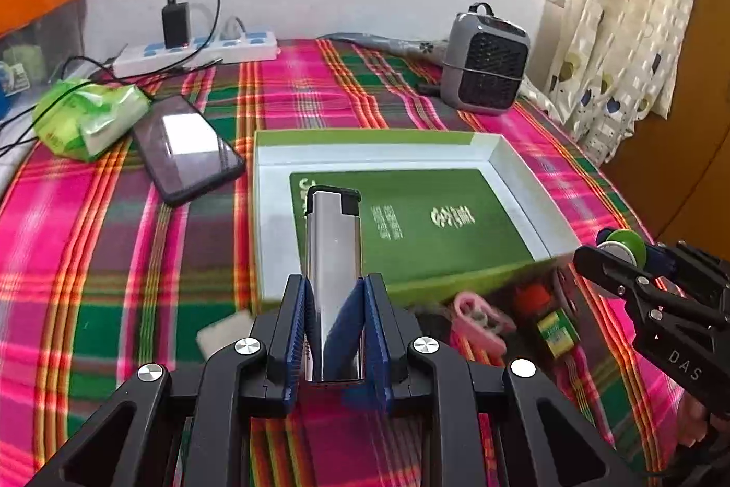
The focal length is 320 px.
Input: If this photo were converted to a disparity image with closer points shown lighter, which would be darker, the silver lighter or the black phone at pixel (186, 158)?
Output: the black phone
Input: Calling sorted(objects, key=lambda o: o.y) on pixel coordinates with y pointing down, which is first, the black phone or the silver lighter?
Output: the black phone
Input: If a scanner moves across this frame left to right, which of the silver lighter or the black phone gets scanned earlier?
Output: the black phone
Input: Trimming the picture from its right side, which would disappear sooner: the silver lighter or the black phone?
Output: the silver lighter
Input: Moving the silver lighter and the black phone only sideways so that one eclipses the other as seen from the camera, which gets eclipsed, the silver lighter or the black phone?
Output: the black phone
